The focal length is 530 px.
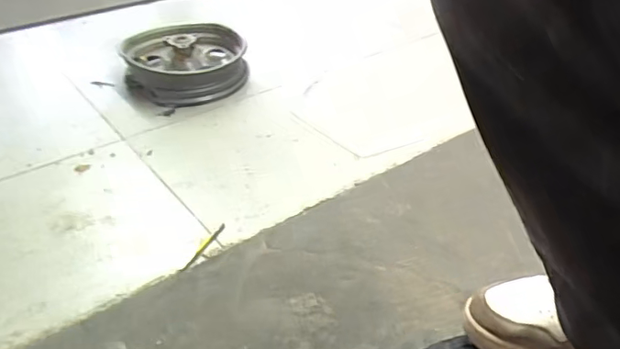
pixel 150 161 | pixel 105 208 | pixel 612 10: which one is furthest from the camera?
pixel 150 161

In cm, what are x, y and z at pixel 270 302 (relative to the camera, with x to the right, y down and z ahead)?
(-4.9, 15.8, 65.8)

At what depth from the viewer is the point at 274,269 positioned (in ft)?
2.314

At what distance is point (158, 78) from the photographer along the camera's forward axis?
109.3 cm

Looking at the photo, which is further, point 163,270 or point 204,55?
point 204,55

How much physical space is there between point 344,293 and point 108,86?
798 millimetres

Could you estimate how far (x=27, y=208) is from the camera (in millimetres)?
838

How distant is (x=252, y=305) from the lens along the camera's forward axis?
653 millimetres

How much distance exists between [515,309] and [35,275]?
1.989 ft

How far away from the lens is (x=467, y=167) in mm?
890

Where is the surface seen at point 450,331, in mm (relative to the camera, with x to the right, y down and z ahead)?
(165, 183, 625)

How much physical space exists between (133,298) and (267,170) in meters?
0.342

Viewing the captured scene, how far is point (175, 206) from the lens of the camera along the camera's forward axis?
2.719 ft

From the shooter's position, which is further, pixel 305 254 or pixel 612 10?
pixel 305 254

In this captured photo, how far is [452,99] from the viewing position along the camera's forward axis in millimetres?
1650

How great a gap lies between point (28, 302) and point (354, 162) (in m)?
0.541

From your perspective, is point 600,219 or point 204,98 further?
point 204,98

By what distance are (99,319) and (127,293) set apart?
0.056 meters

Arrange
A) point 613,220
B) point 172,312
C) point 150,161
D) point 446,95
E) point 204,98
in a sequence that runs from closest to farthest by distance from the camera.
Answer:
point 613,220, point 172,312, point 150,161, point 204,98, point 446,95

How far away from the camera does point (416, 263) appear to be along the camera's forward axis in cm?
71.5

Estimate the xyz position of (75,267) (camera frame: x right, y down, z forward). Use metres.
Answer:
(-0.319, 0.127, 0.727)

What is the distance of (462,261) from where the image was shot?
0.716 meters

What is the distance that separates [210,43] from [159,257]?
2.323ft
